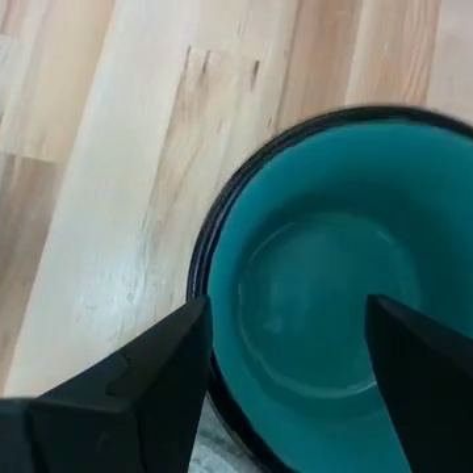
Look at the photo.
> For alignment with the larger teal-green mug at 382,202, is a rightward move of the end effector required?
Yes
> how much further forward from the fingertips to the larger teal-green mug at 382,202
Approximately 5.3 cm
